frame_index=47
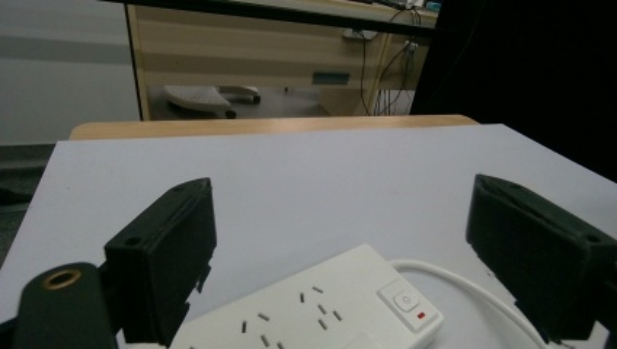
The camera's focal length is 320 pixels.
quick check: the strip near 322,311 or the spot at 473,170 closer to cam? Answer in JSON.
{"result": "strip near 322,311"}
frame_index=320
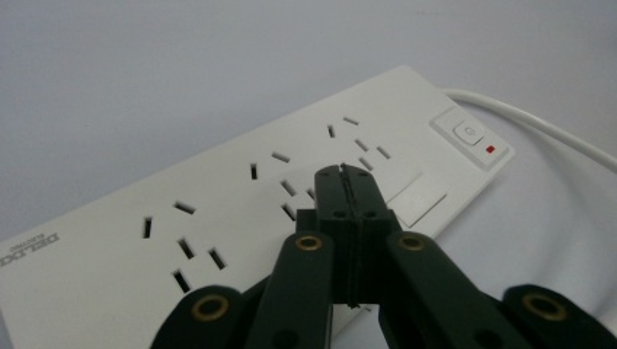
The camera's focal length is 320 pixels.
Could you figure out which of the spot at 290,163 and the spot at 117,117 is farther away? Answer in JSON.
{"result": "spot at 117,117"}
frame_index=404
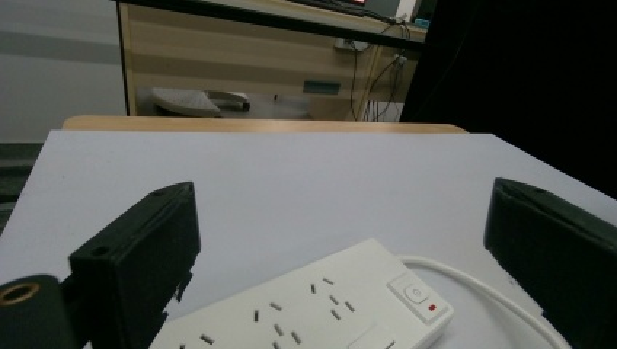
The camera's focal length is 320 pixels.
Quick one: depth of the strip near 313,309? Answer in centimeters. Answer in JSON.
{"result_cm": 20.2}
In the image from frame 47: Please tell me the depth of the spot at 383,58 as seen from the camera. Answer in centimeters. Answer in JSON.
{"result_cm": 161.8}
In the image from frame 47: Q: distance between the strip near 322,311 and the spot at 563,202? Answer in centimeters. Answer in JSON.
{"result_cm": 42.4}
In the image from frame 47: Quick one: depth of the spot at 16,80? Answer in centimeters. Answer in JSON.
{"result_cm": 111.6}
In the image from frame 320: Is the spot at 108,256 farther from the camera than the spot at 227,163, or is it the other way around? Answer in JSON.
{"result": "spot at 227,163"}
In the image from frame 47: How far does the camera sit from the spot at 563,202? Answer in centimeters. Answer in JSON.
{"result_cm": 44.4}
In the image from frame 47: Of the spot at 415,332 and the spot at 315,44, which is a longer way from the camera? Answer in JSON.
{"result": "spot at 315,44"}
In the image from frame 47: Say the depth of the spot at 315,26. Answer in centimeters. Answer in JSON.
{"result_cm": 141.1}
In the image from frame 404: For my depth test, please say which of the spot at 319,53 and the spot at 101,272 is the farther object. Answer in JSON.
{"result": "spot at 319,53"}
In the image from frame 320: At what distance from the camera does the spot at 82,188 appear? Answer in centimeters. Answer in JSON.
{"result_cm": 13.9}
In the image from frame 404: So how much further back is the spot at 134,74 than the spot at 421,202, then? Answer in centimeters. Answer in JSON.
{"result_cm": 86.7}
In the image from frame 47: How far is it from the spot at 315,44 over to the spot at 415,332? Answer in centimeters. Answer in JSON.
{"result_cm": 143.8}
